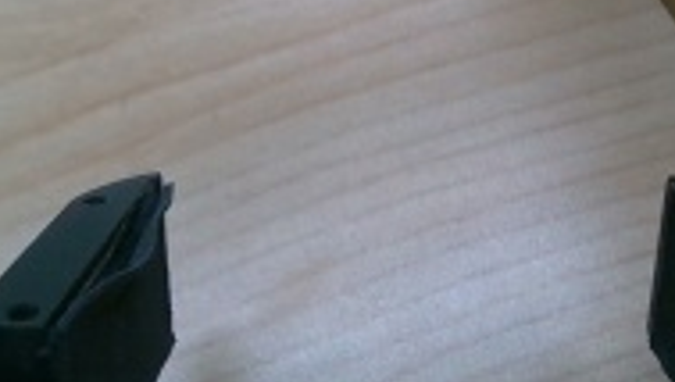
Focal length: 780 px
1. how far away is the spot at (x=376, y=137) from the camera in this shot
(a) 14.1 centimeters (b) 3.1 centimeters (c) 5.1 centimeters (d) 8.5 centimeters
a
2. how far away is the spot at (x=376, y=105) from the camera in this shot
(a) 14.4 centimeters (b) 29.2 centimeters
a
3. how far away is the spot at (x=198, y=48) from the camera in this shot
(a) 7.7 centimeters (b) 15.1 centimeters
b
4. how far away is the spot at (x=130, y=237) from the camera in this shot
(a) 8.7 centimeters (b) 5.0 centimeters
a
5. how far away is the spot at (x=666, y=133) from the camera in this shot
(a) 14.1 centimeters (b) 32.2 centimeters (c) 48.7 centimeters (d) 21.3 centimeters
a
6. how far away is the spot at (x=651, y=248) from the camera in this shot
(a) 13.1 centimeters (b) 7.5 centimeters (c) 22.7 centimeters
a
